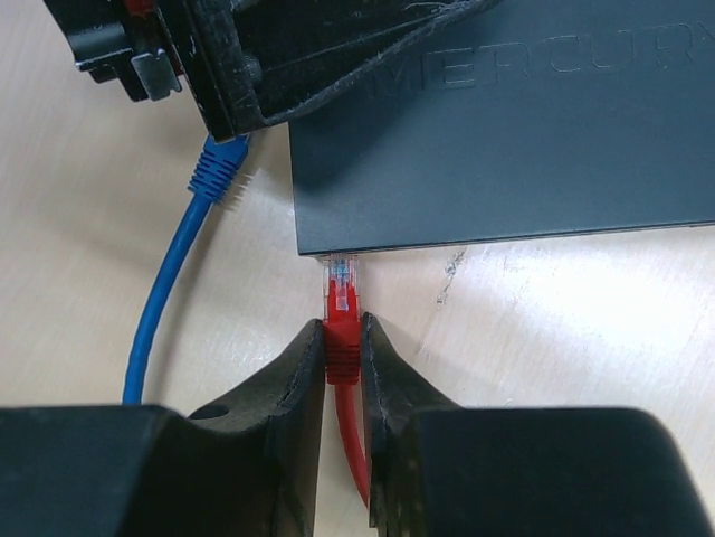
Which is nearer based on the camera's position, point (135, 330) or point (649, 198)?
point (649, 198)

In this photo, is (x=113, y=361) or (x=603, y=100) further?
(x=113, y=361)

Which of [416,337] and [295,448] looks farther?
[416,337]

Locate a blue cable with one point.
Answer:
[172,265]

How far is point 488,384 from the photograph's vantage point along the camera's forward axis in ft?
0.498

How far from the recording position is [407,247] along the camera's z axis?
0.129 m

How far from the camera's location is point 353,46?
0.327ft

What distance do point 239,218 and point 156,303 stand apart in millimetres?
40

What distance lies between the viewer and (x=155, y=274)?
0.162 metres

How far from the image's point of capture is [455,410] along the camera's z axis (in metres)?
0.035

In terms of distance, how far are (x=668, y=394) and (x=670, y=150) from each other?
0.264 feet

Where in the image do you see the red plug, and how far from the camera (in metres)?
(340, 280), 0.144 metres

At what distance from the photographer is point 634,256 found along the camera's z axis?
5.80 inches

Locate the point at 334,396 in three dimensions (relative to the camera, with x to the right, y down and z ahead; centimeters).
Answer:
(-0.9, 4.4, 15.5)

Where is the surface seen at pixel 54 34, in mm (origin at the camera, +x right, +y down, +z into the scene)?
(-115, -89, 165)

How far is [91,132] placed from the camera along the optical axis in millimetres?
164

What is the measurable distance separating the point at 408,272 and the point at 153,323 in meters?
0.088

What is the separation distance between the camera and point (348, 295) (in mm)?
143

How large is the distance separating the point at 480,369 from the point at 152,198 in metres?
0.133
